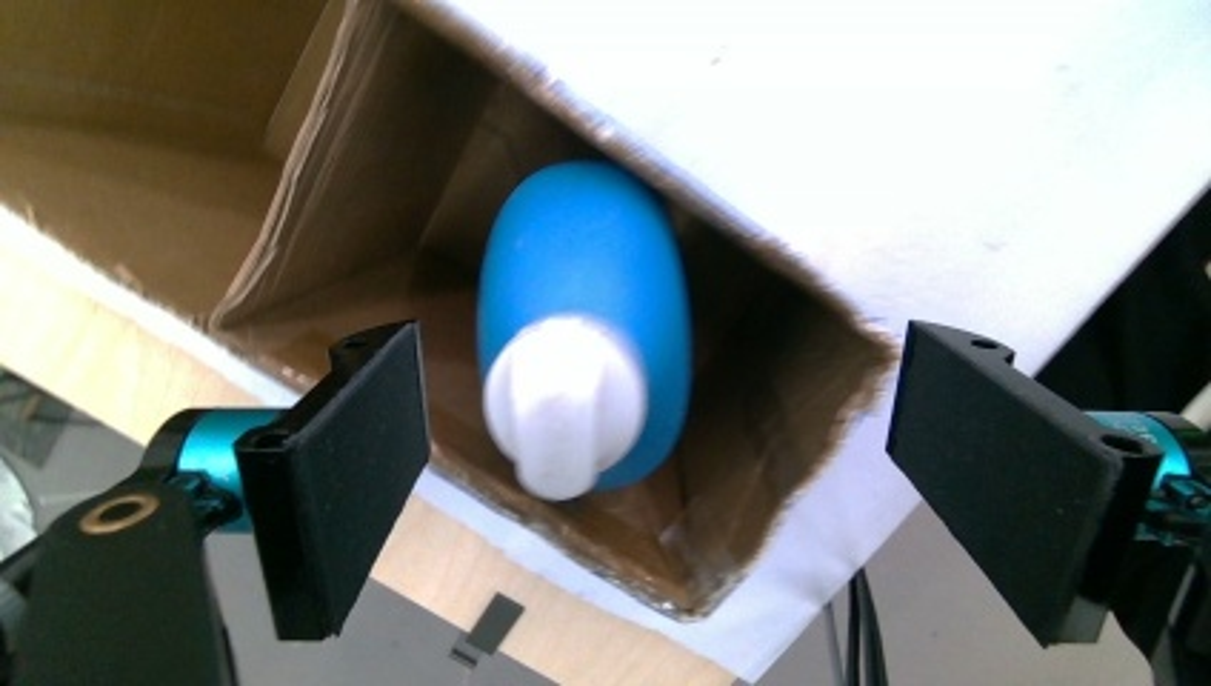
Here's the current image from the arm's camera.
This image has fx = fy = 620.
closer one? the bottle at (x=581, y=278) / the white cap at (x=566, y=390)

white cap

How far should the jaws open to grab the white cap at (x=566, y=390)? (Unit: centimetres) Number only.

3

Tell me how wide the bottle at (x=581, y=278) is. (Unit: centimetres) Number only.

5

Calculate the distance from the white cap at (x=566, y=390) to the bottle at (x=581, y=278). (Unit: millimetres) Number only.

33

